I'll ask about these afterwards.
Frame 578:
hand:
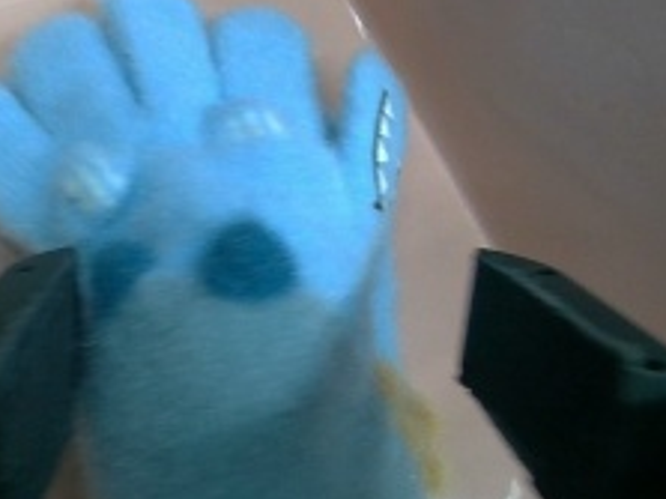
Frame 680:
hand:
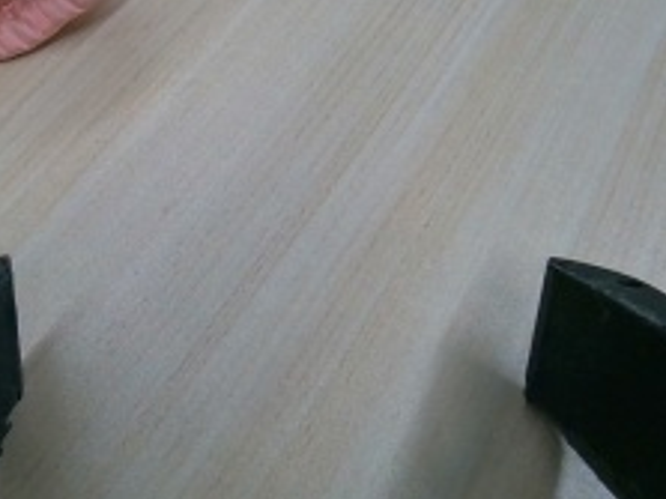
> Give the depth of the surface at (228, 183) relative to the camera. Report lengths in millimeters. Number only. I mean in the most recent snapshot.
120
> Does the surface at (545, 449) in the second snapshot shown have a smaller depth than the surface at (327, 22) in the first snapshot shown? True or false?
True
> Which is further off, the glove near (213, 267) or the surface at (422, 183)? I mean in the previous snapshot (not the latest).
surface at (422, 183)
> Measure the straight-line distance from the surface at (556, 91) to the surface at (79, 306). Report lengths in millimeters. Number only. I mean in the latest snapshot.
105
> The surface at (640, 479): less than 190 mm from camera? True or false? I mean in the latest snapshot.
True
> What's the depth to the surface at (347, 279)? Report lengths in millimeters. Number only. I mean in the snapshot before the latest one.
104
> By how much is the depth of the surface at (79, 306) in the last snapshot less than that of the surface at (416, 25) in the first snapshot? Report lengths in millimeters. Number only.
56
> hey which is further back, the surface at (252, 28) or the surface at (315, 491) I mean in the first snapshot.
surface at (252, 28)
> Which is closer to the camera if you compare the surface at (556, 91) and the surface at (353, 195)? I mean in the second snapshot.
surface at (353, 195)
